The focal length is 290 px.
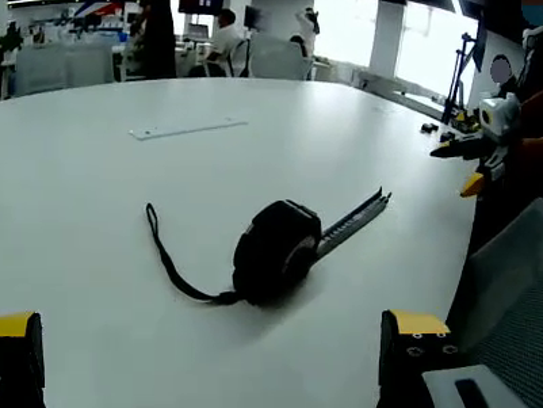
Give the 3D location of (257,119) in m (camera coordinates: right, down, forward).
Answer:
(-0.034, -0.227, 0.754)

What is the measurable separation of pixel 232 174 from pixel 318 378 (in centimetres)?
34.2

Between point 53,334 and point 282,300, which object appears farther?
point 282,300

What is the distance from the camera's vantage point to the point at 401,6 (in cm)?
441.2

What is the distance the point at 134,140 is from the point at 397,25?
20.133 ft

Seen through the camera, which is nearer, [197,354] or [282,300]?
[197,354]

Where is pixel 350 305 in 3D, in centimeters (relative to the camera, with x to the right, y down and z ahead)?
(8.4, 10.5, 27.8)

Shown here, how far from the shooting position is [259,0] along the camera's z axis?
6141mm

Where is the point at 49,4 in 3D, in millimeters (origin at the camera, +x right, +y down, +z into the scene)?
(-4761, -4384, 3717)

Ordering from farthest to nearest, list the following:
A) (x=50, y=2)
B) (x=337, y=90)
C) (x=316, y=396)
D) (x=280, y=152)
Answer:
(x=50, y=2) > (x=337, y=90) > (x=280, y=152) > (x=316, y=396)

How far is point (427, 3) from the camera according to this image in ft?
13.268

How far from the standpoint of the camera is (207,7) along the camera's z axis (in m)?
3.321

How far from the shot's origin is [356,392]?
0.642 feet

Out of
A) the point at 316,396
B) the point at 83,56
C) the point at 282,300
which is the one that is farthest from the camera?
the point at 83,56

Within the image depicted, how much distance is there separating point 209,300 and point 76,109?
2.232ft

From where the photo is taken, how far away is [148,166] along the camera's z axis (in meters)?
0.433

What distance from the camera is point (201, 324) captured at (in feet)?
0.745

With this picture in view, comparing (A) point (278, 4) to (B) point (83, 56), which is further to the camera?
(A) point (278, 4)

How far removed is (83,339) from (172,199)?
0.740ft

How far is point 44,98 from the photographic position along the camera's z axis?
0.661 metres

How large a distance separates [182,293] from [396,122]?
1.188 metres

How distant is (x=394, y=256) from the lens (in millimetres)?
359

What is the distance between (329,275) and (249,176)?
22.6 centimetres
